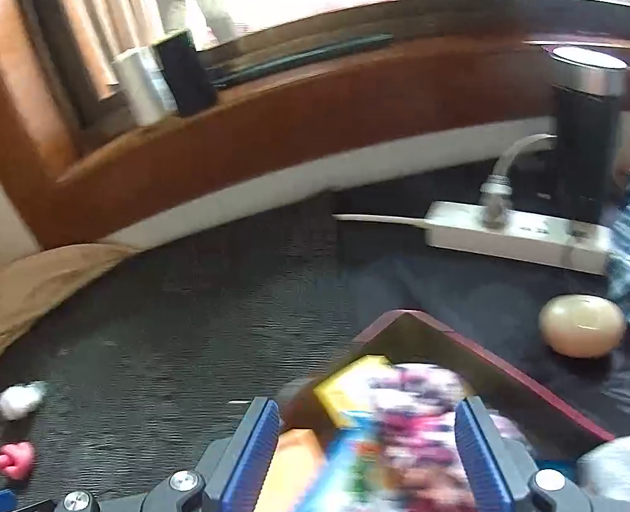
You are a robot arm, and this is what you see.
### Which of point (x=359, y=284) or the red box at (x=528, y=386) is the shorter distance from the camera? Answer in a sentence.
For point (x=359, y=284) versus the red box at (x=528, y=386), closer to the camera is the red box at (x=528, y=386).

### Which is closer to the camera if you compare point (x=508, y=174) and point (x=494, y=224)? Answer in a sentence.
Between point (x=494, y=224) and point (x=508, y=174), the nearer to the camera turns out to be point (x=494, y=224).

### Distance of point (x=502, y=478) from the lens? [mm] Answer in a sentence.
In camera coordinates, point (x=502, y=478) has a depth of 66 millimetres.

### Compared to point (x=542, y=302), how much farther from the lens is point (x=305, y=290)? [mm] Answer in a sentence.
With point (x=542, y=302) set to zero depth, point (x=305, y=290) sits at 91 millimetres.

### How far into the scene is point (x=289, y=467), counting from the camera? [mm] Answer in a sentence.
The range from the camera to point (x=289, y=467) is 204 millimetres.

### Distance of the red box at (x=528, y=386) relative to point (x=542, y=302)? [mm] Answer in a sentence.
The distance of point (x=542, y=302) from the red box at (x=528, y=386) is about 133 millimetres.

